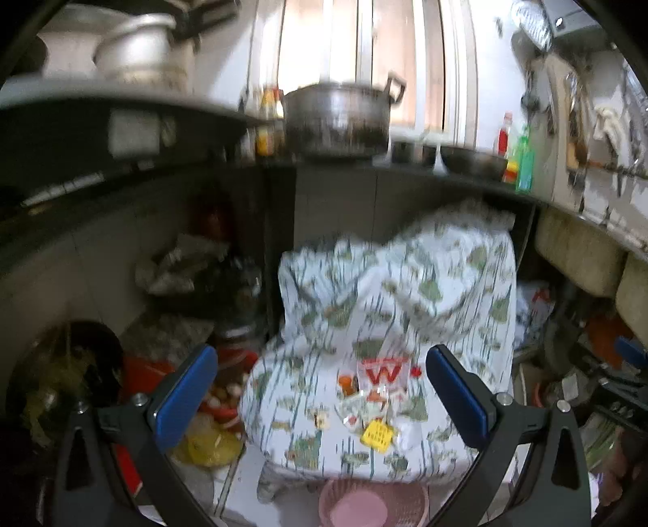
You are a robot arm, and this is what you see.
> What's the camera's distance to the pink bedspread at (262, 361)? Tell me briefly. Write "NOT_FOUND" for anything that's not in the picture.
NOT_FOUND
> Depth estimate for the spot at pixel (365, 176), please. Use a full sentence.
The camera depth at the spot at pixel (365, 176) is 32.7 in.
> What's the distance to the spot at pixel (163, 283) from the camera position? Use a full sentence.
In camera coordinates, the spot at pixel (163, 283) has a depth of 22.0 in.
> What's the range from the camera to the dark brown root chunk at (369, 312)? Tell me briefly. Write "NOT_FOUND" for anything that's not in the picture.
NOT_FOUND
